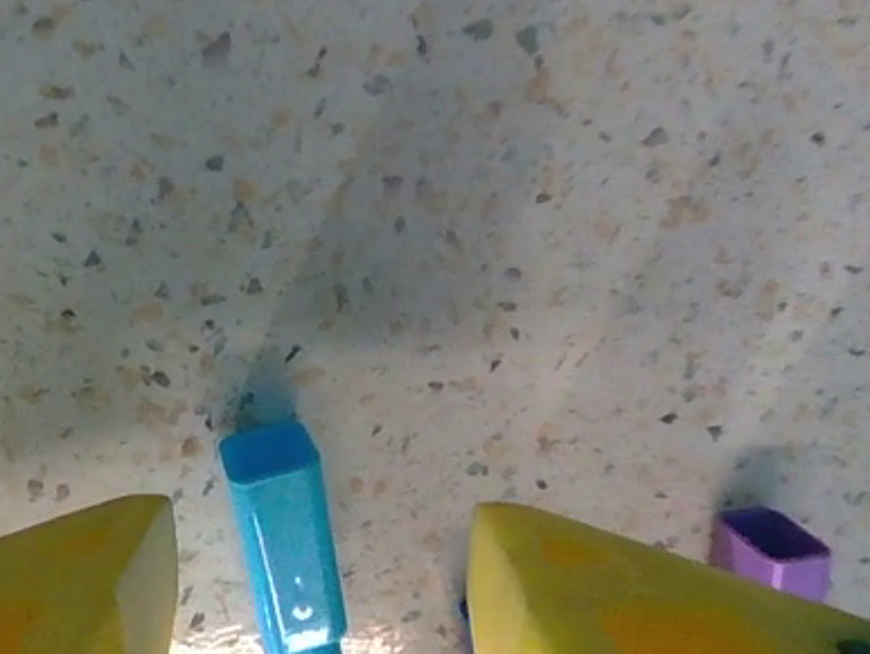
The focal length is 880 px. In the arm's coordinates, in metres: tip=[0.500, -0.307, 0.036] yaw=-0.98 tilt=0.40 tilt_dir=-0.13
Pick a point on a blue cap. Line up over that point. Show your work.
Blue cap: pixel (271, 463)
Going straight down, the gripper lands at: (302, 512)
Gap right in the picture ≈ -0.003 m
Gap up in the picture ≈ 0.004 m
Picture right, in the arm's axes = (cos(yaw), sin(yaw)) = (cos(-0.98), sin(-0.98)) = (0.557, -0.830)
Picture up, in the arm's axes = (-sin(yaw), cos(yaw)) = (0.830, 0.557)
Move = gap right · picture right + gap up · picture up = -0.003 · (0.557, -0.830) + 0.004 · (0.830, 0.557) = (0.002, 0.005) m
Target = tip + move = (0.500, -0.307) + (0.002, 0.005) = (0.502, -0.302) m
Length of the move = √(0.002² + 0.005²) = 0.005 m
Lined up before the move (within 0.02 m)? 0.005 < 0.02, so yes
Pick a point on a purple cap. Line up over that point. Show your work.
Purple cap: pixel (756, 542)
Going straight down, the gripper lands at: (302, 512)
Gap right in the picture ≈ 0.066 m
Gap up in the picture ≈ -0.015 m
Picture right, in the arm's axes = (cos(yaw), sin(yaw)) = (cos(-0.98), sin(-0.98)) = (0.557, -0.830)
Picture up, in the arm's axes = (-sin(yaw), cos(yaw)) = (0.830, 0.557)
Move = gap right · picture right + gap up · picture up = 0.066 · (0.557, -0.830) + (-0.015) · (0.830, 0.557) = (0.024, -0.063) m
Target = tip + move = (0.500, -0.307) + (0.024, -0.063) = (0.524, -0.370) m
Length of the move = √(0.024² + (-0.063)²) = 0.067 m
Lined up before the move (within 0.02 m)? 0.067 ≥ 0.02, so no
